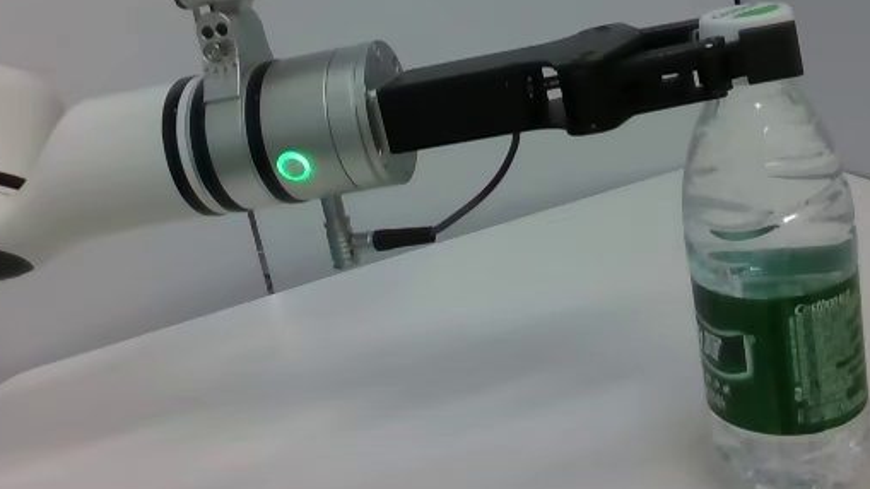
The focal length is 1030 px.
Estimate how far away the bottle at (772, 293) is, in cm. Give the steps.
Actual size ≈ 6.1 cm
Endpoints: (694, 302), (859, 284)
Size in the image = √((859 − 694)² + (302 − 284)²) = 166 px
Depth = focal length × actual size ÷ size in the image = 1030 × 6.1 ÷ 166 = 37.8 cm
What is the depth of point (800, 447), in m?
0.389
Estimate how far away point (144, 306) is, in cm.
74.2
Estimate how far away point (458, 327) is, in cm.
63.4
